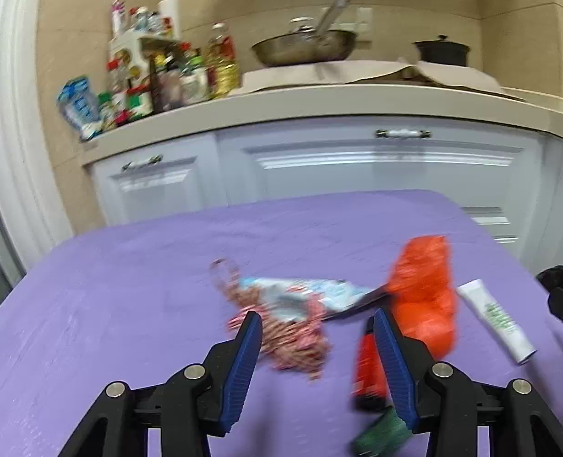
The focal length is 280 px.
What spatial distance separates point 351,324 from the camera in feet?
0.69

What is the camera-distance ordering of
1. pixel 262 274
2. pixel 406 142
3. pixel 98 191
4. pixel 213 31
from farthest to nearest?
pixel 213 31
pixel 98 191
pixel 406 142
pixel 262 274

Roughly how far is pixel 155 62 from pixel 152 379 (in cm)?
73.0

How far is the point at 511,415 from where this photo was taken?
4.3cm

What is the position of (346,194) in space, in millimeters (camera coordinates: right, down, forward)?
(101, -54, 433)

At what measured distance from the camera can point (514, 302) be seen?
184mm

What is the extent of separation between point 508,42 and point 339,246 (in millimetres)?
1044

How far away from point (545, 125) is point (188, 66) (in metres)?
0.97

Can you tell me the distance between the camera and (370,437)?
0.360 ft

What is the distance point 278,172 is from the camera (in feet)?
1.99

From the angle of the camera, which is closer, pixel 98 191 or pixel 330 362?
pixel 330 362

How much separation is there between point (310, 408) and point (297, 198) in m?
0.33

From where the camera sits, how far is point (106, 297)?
0.28 m

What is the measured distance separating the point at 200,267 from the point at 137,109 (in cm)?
53.4

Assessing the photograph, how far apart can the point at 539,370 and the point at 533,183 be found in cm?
64.4

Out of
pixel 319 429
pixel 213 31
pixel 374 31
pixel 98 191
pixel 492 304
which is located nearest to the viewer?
pixel 319 429

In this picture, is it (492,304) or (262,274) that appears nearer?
(492,304)

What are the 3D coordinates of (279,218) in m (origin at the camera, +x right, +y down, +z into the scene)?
(-0.003, -0.014, 0.391)

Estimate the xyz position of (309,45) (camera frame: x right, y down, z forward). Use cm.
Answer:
(5.7, -47.2, 61.0)

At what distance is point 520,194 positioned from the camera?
529 millimetres

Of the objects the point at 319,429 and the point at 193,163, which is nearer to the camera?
the point at 319,429

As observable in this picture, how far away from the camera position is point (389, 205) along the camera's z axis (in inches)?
15.02

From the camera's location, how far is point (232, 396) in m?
0.07
